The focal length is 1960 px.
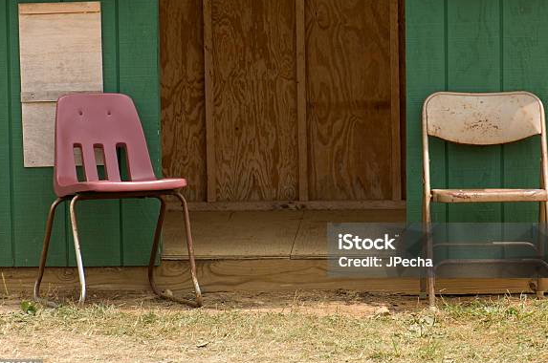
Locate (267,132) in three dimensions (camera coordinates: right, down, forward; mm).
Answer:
(-45, -333, 13230)

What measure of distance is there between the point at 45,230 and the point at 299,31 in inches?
169

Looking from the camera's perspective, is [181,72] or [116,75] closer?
[116,75]

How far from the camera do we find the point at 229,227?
11192mm

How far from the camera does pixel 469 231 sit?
8843 millimetres

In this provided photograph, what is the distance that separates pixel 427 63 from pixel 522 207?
2.56 feet

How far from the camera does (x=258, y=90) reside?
519 inches

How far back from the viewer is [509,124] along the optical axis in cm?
860

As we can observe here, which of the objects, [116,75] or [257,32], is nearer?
[116,75]

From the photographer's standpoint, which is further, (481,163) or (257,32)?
(257,32)

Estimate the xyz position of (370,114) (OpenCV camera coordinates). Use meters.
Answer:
(0.64, -0.45, 13.07)

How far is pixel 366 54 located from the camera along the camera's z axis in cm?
1306

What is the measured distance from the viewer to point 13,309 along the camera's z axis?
851cm

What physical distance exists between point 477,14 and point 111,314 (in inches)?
85.4

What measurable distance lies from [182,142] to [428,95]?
4.69 m

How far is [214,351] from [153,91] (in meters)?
2.24

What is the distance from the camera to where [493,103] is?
864 centimetres

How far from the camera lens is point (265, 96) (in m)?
13.2

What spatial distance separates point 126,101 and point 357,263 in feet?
4.26

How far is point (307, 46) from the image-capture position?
43.0ft

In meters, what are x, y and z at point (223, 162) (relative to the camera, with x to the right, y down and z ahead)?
(-0.34, -0.13, 13.28)
